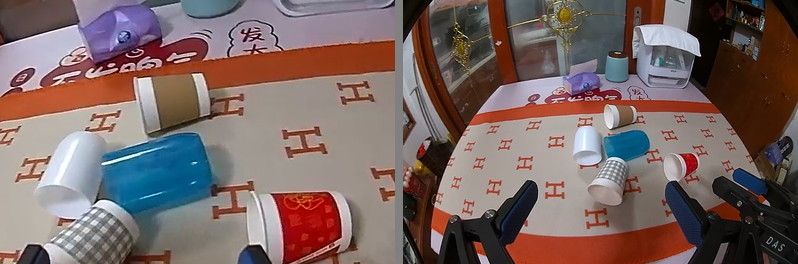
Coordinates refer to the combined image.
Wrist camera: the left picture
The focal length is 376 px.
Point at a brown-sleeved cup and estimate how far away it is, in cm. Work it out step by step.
Location: (173, 102)
Endpoints: (140, 107), (210, 96)
Size in pixels = √((210 − 140)² + (107 − 96)²) = 71 px
Actual size ≈ 8.3 cm
Distance = focal length × actual size ÷ size in pixels = 376 × 8.3 ÷ 71 = 44.0 cm
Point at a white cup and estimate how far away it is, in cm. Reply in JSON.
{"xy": [70, 174], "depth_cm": 37.8}
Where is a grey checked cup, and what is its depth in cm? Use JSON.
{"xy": [92, 250], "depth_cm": 30.1}
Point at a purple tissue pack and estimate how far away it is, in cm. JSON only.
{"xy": [121, 32], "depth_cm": 62.2}
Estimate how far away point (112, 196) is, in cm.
35.6
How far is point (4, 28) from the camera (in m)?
0.889
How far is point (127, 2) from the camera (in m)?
0.623
